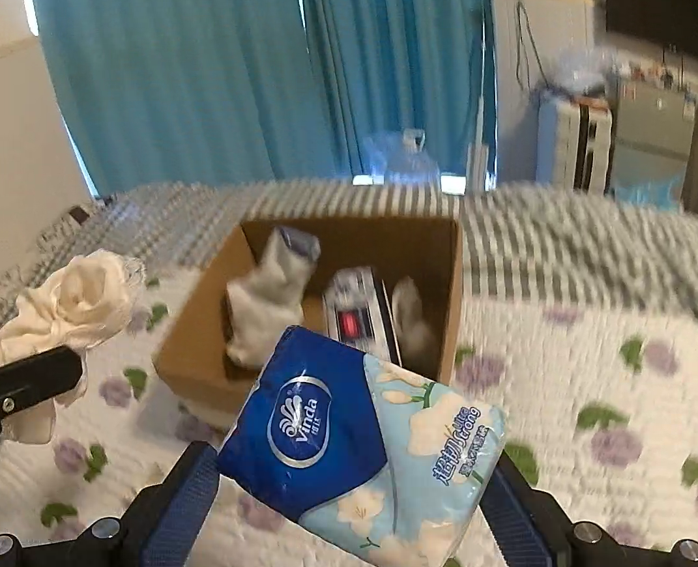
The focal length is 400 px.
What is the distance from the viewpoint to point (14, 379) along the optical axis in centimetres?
10.4

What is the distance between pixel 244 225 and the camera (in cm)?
40.0

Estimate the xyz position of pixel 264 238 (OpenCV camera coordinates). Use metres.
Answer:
(-0.087, -0.047, 0.408)

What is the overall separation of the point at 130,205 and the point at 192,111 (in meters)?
0.553

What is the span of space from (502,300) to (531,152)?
6.053 feet

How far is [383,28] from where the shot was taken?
1811 mm

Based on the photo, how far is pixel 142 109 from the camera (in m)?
0.996

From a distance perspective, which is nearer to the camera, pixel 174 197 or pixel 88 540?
pixel 88 540

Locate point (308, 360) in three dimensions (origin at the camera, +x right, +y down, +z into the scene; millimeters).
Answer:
(-12, 22, 114)

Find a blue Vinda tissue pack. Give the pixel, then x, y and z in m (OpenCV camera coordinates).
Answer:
(355, 438), at (0.002, 0.040, 0.098)

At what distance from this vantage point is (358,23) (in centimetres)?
182.4

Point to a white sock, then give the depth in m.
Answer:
(270, 294), 0.352 m

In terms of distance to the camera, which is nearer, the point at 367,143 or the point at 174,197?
the point at 174,197

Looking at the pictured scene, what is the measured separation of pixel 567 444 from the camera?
0.879 feet

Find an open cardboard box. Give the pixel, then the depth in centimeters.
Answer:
[192,347], 32.9 centimeters

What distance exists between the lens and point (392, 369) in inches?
4.31

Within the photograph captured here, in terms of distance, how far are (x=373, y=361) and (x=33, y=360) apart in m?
0.126

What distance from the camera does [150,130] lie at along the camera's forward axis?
1.041m

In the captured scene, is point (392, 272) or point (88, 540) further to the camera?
point (392, 272)

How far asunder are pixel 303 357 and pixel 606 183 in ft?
6.014
